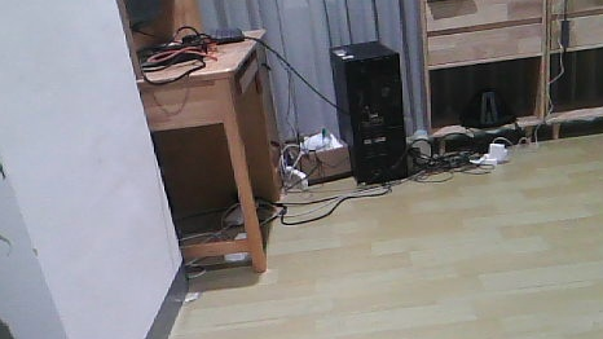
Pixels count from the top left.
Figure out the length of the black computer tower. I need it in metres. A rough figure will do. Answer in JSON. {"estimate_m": 0.7}
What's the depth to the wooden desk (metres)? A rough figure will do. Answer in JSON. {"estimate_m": 2.1}
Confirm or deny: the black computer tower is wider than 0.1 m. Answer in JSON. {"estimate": true}
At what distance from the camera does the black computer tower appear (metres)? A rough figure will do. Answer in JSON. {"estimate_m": 2.9}
